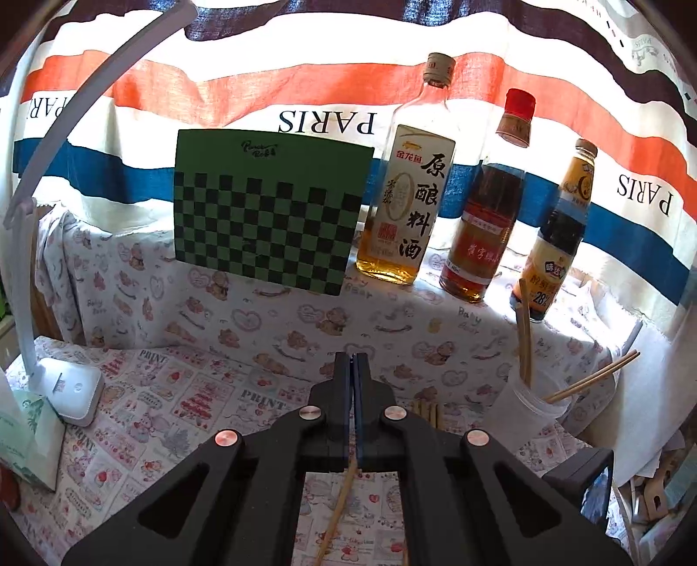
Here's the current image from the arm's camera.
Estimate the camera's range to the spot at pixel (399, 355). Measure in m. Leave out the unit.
0.296
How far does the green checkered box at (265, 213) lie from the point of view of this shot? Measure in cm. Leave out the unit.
20.5
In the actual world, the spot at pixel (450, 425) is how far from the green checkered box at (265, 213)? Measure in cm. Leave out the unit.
32.5
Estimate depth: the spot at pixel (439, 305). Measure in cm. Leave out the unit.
26.8
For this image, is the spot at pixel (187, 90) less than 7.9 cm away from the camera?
no
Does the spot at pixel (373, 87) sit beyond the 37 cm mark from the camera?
no
